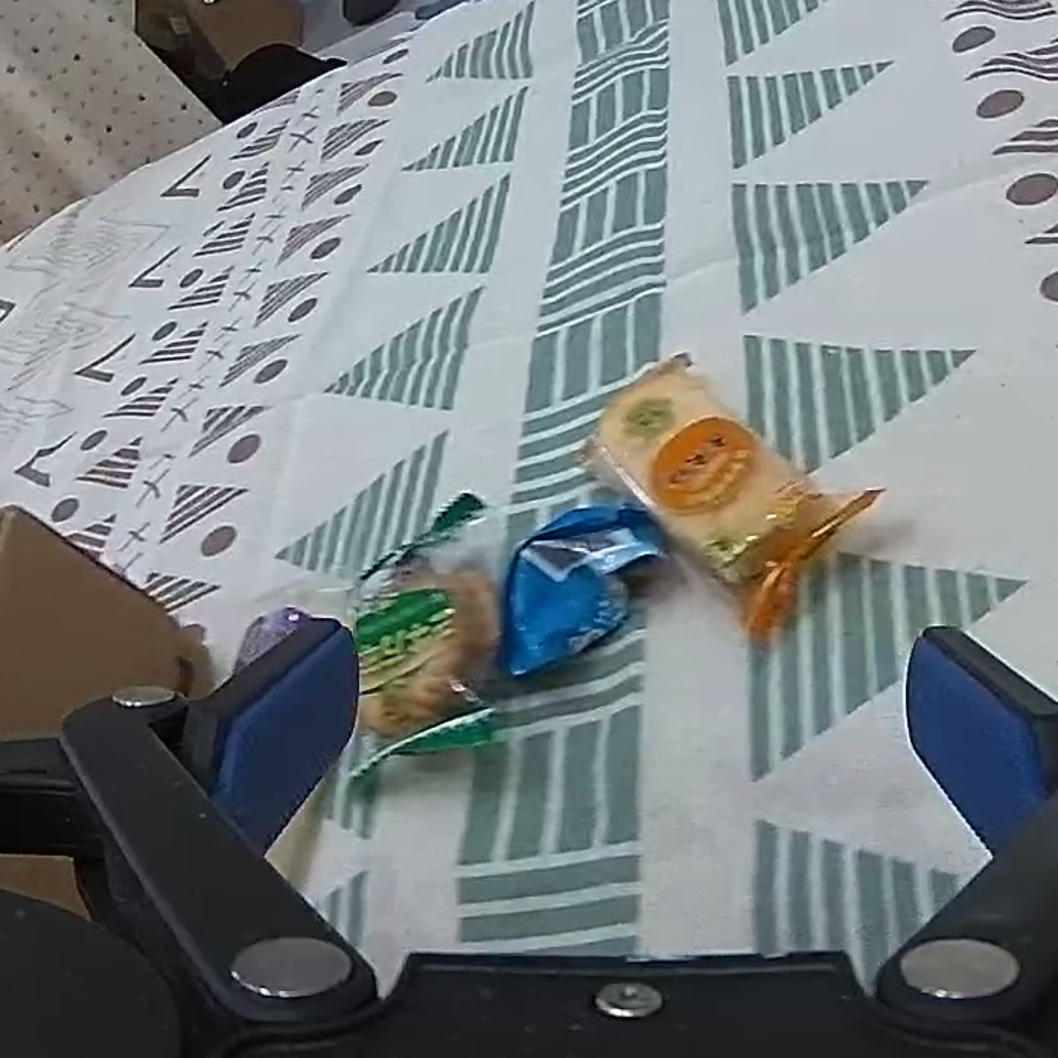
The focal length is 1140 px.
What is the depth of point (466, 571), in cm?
30.8
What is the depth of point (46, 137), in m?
0.917
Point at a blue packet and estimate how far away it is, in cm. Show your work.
Pixel: (576, 606)
Opposite edges: (502, 623), (660, 538)
Apparent size = √((660 - 502)² + (623 - 538)²) = 179 px
Physical size ≈ 4.8 cm
Distance from the camera = focal length × physical size / apparent size = 1140 × 4.8 / 179 = 30.6 cm
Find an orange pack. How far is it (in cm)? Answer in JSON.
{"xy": [720, 492], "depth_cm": 29.2}
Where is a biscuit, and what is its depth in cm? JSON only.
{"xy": [423, 637], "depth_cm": 30.0}
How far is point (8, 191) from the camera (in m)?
0.943
